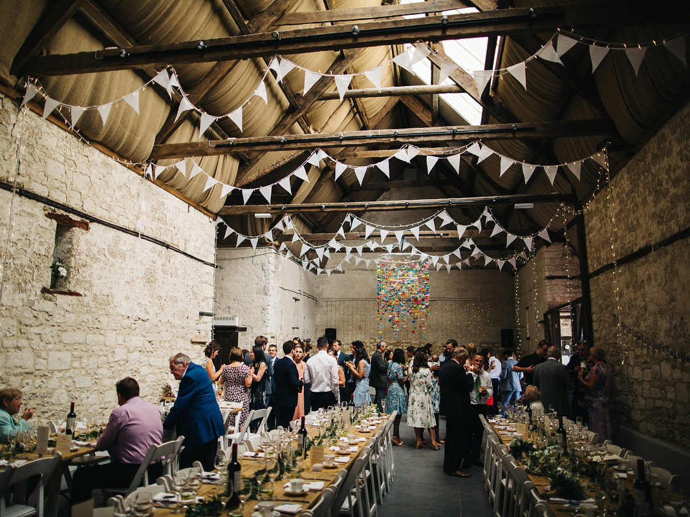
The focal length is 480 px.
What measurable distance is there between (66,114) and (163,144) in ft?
5.28

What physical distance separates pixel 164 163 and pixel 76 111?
213 centimetres

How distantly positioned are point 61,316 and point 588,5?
5659 mm

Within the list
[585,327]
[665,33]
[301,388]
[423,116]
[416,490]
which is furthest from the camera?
[423,116]

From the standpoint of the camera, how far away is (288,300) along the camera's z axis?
12.6 meters

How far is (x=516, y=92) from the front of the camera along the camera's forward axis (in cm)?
705

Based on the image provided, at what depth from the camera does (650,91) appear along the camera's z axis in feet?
15.1

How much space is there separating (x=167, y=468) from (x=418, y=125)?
12456 millimetres

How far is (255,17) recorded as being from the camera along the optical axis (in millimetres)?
6016

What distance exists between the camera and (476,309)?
15575 mm

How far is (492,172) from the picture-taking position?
34.2ft

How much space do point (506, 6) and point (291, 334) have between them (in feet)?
29.9

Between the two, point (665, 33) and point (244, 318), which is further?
point (244, 318)

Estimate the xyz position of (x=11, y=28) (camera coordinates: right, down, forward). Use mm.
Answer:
(-2909, -2007, 4091)

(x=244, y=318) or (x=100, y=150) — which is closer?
(x=100, y=150)

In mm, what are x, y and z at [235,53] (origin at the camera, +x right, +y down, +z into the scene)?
(-947, -1775, 4102)

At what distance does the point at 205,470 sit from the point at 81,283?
2.91 m

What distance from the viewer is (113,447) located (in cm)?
333

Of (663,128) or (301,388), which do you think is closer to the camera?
(663,128)

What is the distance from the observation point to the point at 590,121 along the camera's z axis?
5586 millimetres

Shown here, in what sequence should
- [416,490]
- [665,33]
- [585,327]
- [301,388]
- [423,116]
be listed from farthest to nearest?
[423,116] → [585,327] → [301,388] → [416,490] → [665,33]

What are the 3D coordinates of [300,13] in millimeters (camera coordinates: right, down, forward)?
(-545, -2970, 5777)

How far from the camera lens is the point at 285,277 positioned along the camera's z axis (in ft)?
40.5
